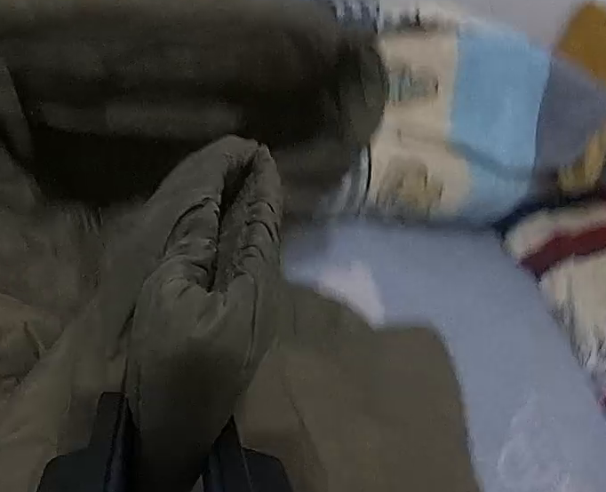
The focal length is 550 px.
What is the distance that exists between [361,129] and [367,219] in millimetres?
268

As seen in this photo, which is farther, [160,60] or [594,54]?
[594,54]

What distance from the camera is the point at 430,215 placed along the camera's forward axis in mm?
615

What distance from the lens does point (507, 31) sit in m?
0.676

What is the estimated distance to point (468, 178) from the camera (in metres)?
0.603

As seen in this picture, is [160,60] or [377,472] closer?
[160,60]

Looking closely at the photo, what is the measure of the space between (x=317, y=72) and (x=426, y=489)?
0.244 m

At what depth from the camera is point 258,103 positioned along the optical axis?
29.1 centimetres

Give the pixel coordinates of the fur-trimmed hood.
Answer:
(137, 75)

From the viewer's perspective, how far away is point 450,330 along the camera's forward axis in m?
0.524

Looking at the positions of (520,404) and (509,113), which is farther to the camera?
(509,113)

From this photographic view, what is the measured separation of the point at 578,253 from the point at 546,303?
9.6 centimetres

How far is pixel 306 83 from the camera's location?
0.973 feet

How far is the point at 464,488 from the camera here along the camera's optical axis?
11.98 inches

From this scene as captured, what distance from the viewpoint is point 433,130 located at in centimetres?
59.5

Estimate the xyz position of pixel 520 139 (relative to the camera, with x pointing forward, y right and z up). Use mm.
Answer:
(621, 270, 127)

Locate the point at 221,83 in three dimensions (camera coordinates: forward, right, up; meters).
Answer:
(0.264, -0.038, 0.082)

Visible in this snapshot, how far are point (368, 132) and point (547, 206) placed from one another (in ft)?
1.755
